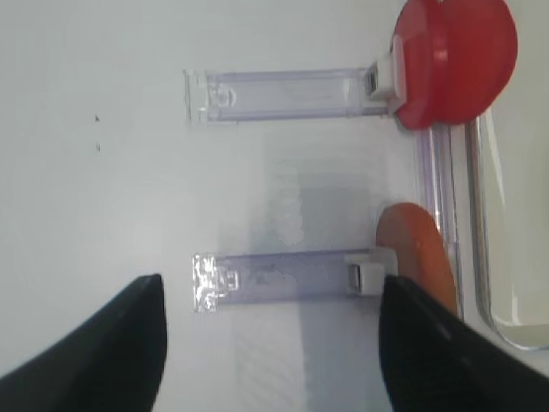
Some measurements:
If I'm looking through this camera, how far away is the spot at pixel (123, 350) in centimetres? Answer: 9
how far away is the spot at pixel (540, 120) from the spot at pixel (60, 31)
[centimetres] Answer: 35
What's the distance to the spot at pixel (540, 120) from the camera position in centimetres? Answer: 36
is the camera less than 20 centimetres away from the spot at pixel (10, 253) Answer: No
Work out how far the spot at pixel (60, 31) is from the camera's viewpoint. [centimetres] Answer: 34
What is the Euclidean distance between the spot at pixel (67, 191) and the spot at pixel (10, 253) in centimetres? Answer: 6
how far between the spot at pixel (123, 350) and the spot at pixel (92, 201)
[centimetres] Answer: 27
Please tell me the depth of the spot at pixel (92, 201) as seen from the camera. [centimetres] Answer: 34
